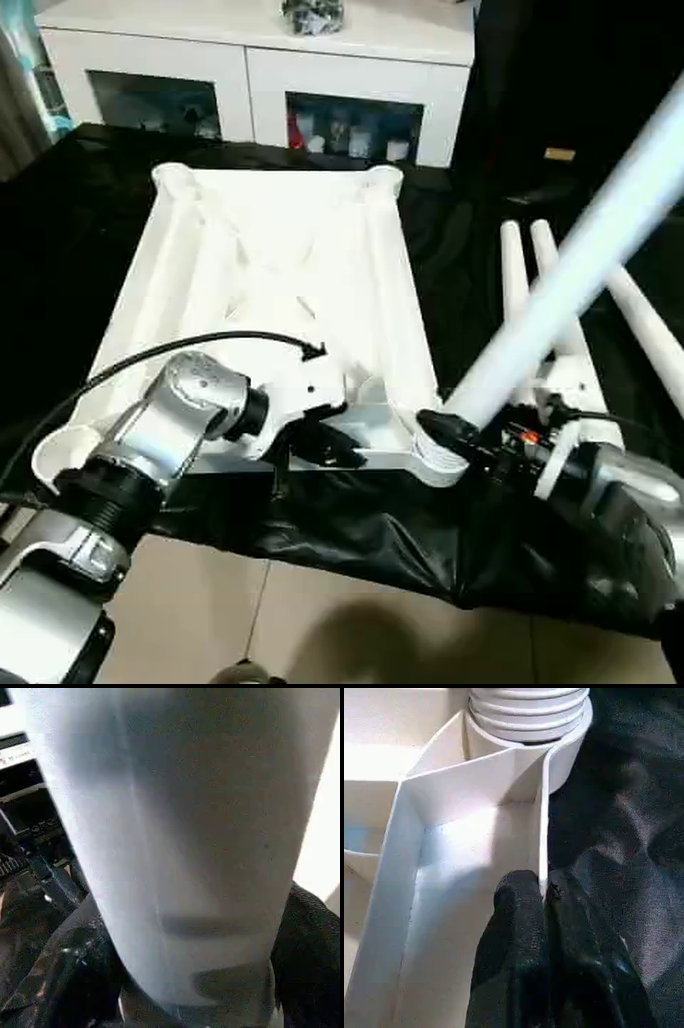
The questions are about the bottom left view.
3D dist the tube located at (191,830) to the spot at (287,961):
4.8 centimeters
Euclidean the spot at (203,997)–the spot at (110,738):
6.3 centimeters
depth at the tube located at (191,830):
4.5 centimeters
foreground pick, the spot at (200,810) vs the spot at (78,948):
the spot at (200,810)
